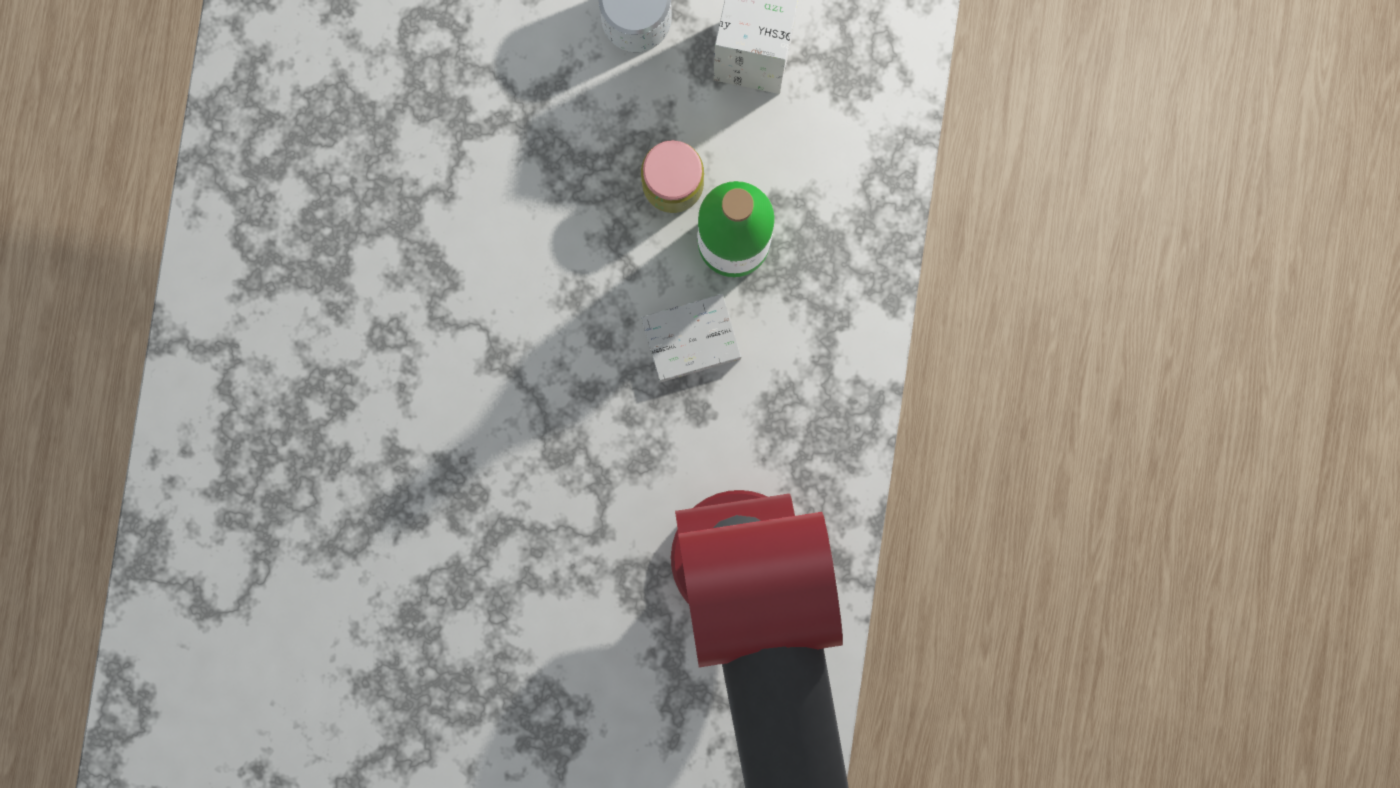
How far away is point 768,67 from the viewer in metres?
3.264

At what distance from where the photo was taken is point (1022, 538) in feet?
13.919

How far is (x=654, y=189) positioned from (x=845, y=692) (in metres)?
0.559

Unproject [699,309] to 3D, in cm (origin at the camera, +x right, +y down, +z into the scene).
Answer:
(-0.1, -8.8, 336.4)

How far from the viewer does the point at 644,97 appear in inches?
134.15

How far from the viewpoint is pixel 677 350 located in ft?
11.026

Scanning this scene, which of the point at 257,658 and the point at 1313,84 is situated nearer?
the point at 257,658

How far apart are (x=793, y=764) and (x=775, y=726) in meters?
0.036

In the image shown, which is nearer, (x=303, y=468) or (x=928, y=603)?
(x=303, y=468)

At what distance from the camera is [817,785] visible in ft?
8.499

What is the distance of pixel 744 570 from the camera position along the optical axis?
2.531 meters

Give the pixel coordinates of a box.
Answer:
[754,43]

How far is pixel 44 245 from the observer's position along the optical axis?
4.267 m

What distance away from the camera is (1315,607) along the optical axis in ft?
13.901

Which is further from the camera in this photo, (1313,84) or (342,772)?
(1313,84)

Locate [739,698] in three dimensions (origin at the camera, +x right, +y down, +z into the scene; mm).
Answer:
(32, 243, 2580)

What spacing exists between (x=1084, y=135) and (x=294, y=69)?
1279 mm

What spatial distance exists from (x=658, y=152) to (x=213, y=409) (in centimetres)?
54.1
